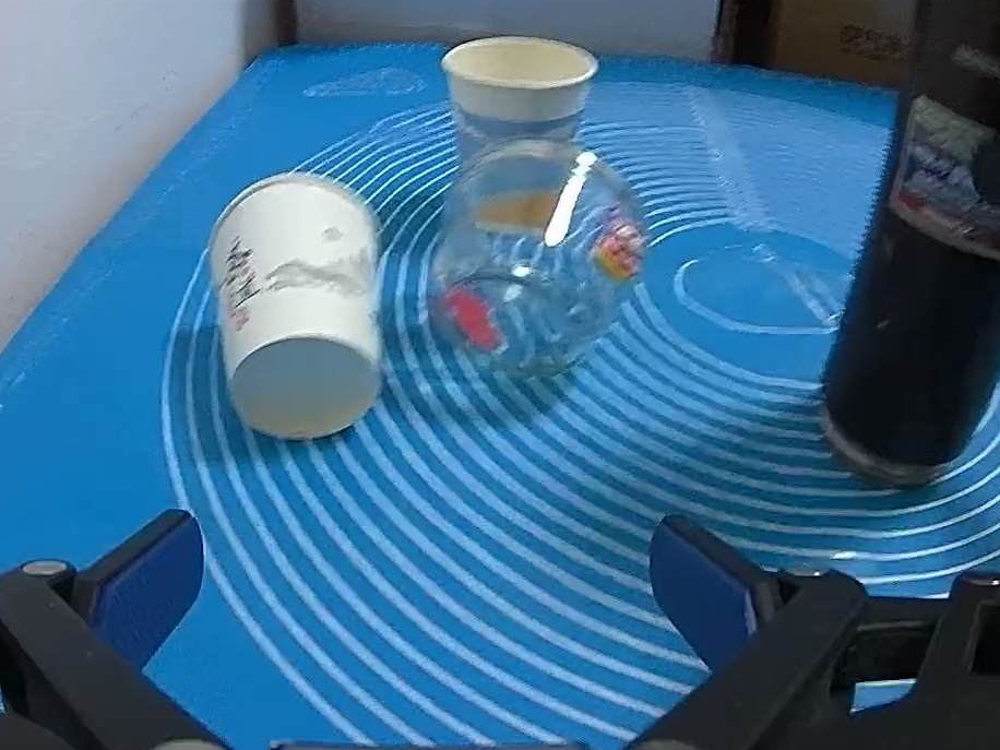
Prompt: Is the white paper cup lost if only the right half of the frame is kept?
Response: yes

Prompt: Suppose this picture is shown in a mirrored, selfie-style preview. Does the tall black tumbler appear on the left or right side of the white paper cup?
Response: left

